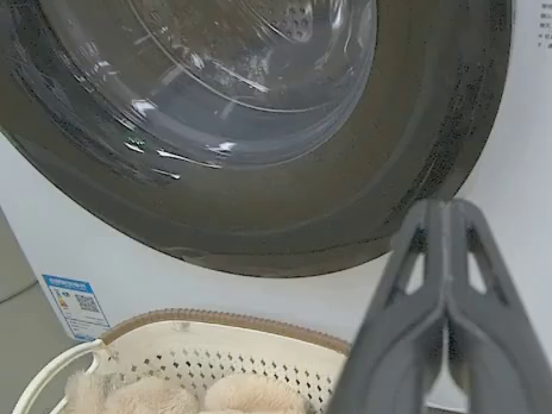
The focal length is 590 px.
Which one's nearer, the point at column 363, row 200 or the point at column 484, row 94? Format: JSON

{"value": "point at column 484, row 94"}

Give me the depth of the point at column 488, row 67. Give it in cm. Format: JSON

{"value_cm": 34.2}

What depth would a depth sensor at the camera report for the point at column 239, row 87 (cm)? Format: JSON

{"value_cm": 54.9}

When you look at this picture and think about how far things are from the camera, which would you say is nearer, the point at column 339, row 145 or the point at column 154, row 11? Format: JSON

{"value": "point at column 339, row 145"}

